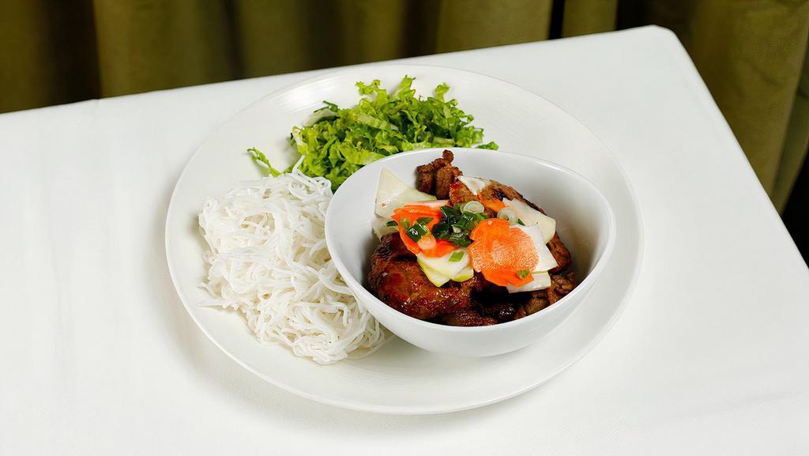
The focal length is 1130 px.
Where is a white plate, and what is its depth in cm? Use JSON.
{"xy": [402, 359], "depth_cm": 65.3}
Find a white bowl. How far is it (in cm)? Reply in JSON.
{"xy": [506, 169], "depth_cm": 70.1}
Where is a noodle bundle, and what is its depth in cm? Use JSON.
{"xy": [284, 268], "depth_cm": 69.2}
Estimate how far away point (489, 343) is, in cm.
61.2
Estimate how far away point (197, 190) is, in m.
0.725
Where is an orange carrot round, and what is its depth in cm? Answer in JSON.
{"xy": [502, 253], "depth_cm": 64.1}
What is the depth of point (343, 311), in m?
0.672
